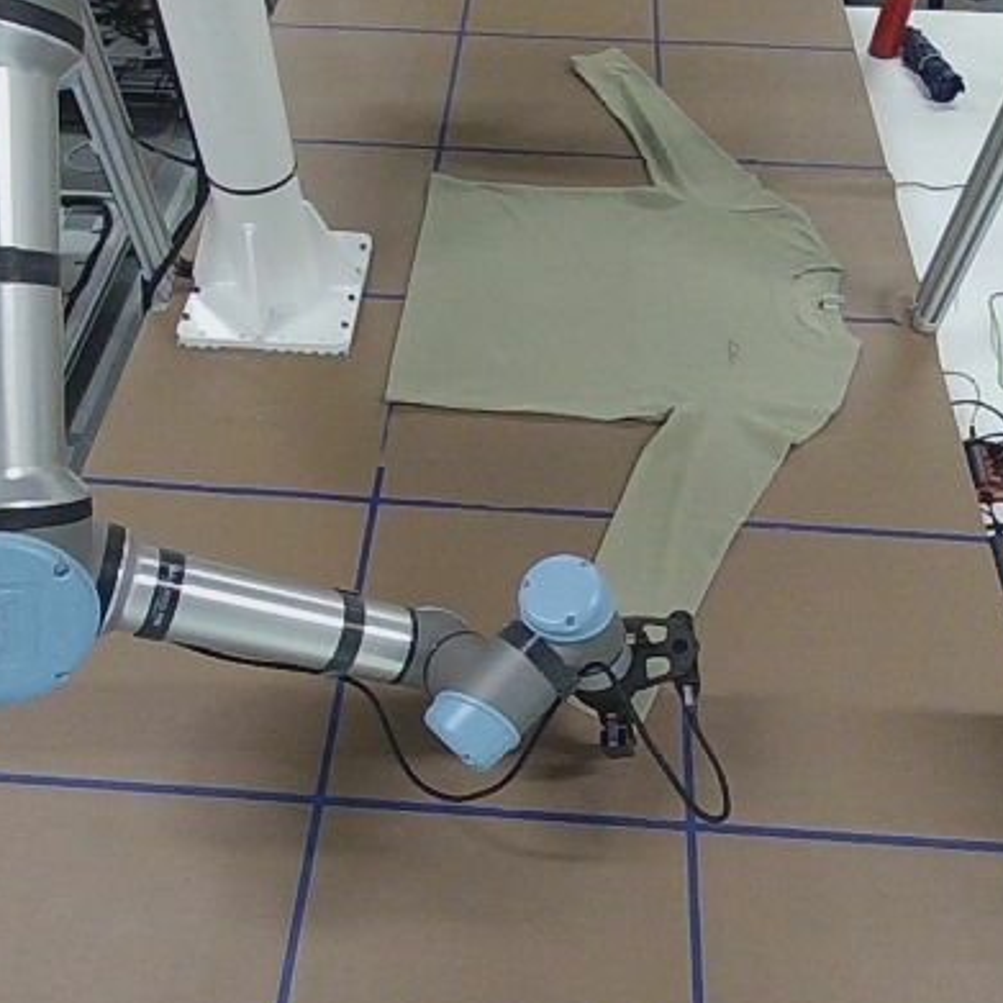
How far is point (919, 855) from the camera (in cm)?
98.8
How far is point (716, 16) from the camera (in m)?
1.991
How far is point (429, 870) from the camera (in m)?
0.980
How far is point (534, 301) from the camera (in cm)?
147.5
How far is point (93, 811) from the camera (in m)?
1.013
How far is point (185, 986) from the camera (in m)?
0.915
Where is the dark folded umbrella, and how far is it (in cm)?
(940, 80), 196.8 cm
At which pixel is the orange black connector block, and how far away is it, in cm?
(994, 470), 137.5 cm
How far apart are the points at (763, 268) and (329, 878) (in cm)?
112.7
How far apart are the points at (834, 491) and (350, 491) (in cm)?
64.8
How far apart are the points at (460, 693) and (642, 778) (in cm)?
33.7
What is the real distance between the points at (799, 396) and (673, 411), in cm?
19.5
